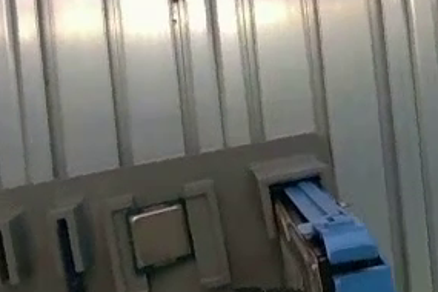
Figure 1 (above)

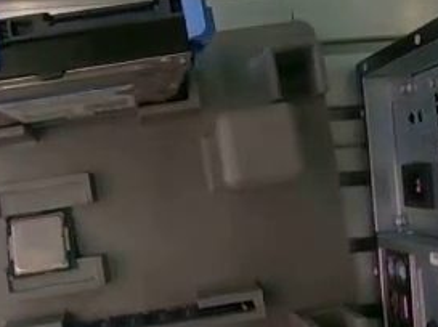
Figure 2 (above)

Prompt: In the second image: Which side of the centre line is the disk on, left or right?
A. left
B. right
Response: A

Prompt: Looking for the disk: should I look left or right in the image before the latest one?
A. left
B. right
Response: B

